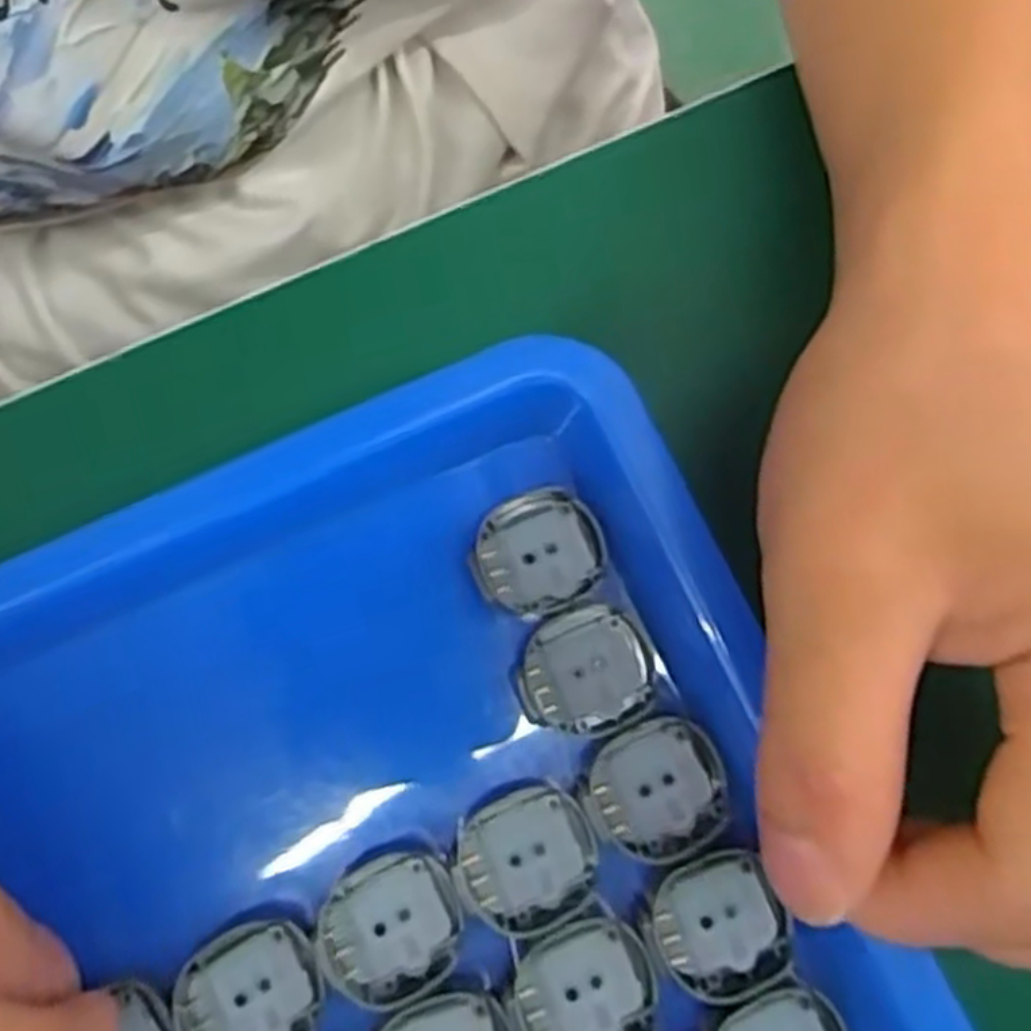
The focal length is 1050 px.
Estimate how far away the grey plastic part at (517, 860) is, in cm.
21.3
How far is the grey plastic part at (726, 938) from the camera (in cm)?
20.6
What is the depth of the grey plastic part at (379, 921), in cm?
20.9
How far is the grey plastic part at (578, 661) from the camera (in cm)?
22.1
